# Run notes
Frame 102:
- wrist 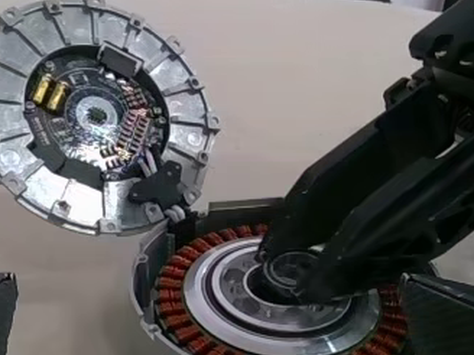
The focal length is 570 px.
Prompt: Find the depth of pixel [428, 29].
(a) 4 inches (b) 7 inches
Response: b

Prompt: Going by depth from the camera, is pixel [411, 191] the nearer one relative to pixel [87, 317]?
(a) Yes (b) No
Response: a

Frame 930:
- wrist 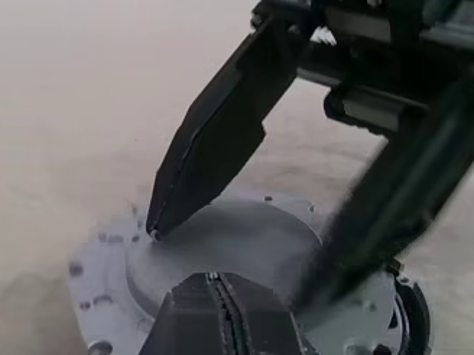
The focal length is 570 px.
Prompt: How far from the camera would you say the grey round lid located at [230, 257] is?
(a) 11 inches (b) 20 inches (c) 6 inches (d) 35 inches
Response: c

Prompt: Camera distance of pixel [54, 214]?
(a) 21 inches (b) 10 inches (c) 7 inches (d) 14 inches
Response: b

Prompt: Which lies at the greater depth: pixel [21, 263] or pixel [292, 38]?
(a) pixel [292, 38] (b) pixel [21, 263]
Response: b

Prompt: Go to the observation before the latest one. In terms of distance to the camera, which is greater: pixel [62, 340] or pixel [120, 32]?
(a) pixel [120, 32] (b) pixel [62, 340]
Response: a

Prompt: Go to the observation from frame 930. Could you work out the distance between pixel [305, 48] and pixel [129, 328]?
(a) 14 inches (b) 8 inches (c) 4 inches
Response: c

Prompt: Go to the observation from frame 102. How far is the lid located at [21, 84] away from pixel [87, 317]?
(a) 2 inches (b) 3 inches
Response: b

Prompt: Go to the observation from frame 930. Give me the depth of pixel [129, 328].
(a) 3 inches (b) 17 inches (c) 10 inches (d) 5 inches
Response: d

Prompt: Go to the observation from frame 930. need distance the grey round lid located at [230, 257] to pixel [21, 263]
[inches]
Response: 4 inches

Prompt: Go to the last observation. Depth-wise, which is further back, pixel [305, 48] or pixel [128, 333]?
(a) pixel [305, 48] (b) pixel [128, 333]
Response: a

